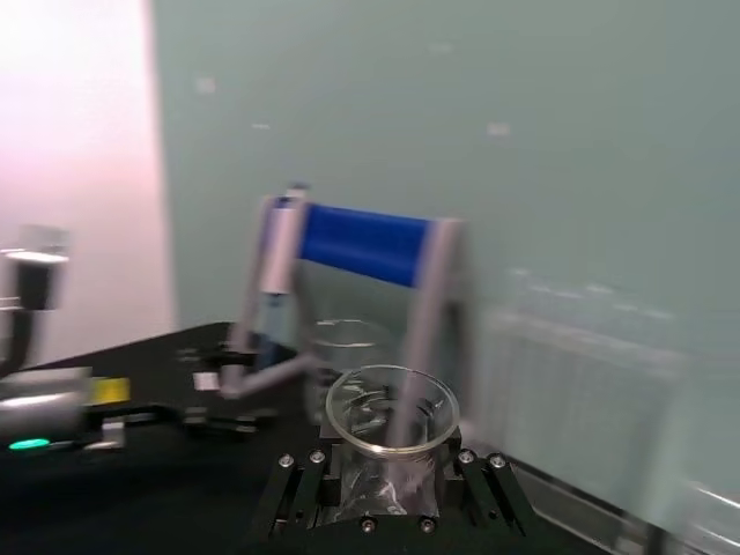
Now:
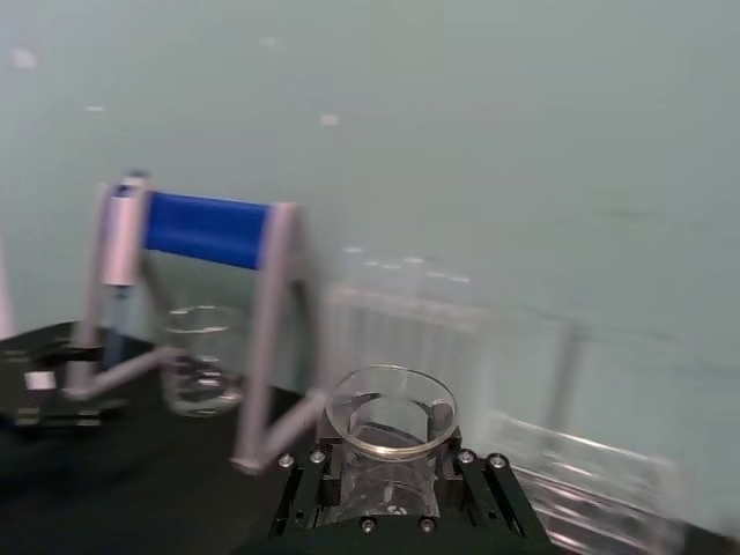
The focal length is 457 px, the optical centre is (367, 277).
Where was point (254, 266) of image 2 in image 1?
[411, 283]
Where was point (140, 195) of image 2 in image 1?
[300, 207]
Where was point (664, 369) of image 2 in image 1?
out of view
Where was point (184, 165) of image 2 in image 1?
[340, 179]
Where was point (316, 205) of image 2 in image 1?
[475, 221]
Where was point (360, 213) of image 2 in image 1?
[526, 232]
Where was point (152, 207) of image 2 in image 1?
[310, 219]
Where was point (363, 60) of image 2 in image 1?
[544, 63]
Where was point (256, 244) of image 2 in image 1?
[413, 260]
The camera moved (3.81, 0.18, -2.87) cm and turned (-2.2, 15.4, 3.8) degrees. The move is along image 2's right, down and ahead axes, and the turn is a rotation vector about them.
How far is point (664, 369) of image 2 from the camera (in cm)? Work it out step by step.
Same point in image 1: out of view, so can't triangulate
Depth by eye ≈ 40.9 cm
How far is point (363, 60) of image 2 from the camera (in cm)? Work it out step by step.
Same point in image 1: (544, 63)
Lens distortion: small
Without the rotation = (544, 63) rotated by (2.2, -15.4, -3.8) degrees = (401, 48)
Shift in x = 401 - 363 = 38 px
Pixels from centre = 401 - 367 = 34 px
Depth = (focal length * move right - pixels from centre * move ahead) / shift = (457 * 3.81 - 34 * (-2.87)) / 38 = (1741.17 - (-97.58)) / 38 = 1838.75 / 38 = 48.4 cm
